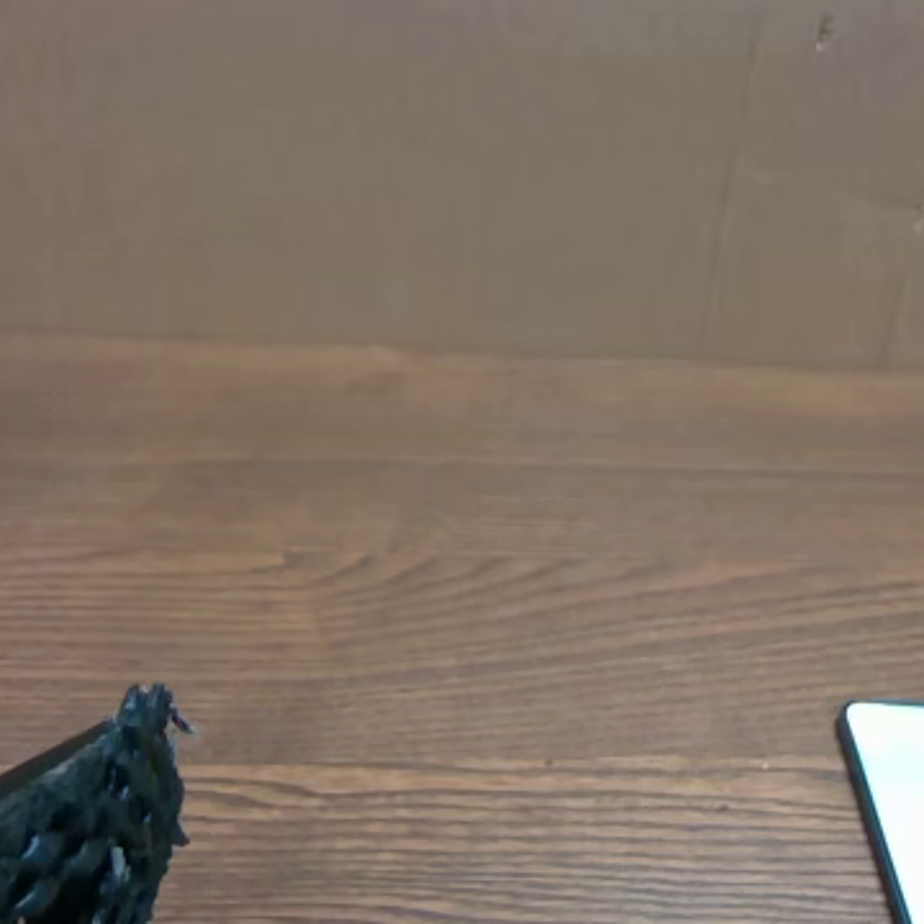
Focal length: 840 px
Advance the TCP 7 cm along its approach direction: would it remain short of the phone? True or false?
true
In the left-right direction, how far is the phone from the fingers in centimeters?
Best guess: 12 cm to the right.
